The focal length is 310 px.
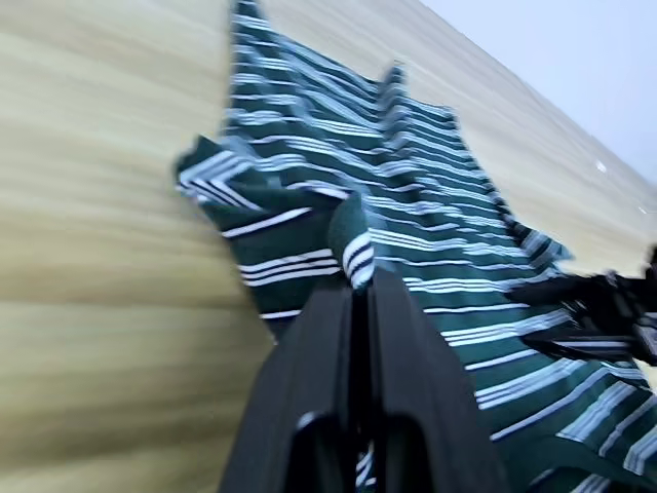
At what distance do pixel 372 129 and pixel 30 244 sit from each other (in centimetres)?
22.5

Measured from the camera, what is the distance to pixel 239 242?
136 mm

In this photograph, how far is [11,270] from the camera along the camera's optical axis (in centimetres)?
9.9

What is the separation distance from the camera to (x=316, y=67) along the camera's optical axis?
0.259m

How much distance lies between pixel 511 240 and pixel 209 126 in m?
0.263

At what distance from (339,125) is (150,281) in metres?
0.171

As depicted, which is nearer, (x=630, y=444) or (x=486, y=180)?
(x=630, y=444)

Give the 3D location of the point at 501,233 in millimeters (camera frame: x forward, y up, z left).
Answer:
(279, 27, -147)

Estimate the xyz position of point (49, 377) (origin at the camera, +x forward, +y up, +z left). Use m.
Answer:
(0.092, -0.034, 0.086)

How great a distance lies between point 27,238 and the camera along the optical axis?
0.347 feet

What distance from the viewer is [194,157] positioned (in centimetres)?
14.3

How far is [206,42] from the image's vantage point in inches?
8.67

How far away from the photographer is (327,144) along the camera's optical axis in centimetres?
20.9

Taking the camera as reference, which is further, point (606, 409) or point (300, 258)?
point (606, 409)

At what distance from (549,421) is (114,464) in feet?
0.711

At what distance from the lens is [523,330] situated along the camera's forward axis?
0.218 metres

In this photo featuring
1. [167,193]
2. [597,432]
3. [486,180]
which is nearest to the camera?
[167,193]

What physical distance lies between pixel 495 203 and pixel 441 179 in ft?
0.253

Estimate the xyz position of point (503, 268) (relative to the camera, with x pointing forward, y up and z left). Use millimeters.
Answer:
(249, -4, -133)

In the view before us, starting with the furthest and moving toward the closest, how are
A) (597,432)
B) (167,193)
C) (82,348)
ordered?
(597,432)
(167,193)
(82,348)

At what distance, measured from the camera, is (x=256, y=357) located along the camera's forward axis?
5.06 inches

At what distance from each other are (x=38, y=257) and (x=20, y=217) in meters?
0.017

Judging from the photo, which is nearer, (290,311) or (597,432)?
(290,311)
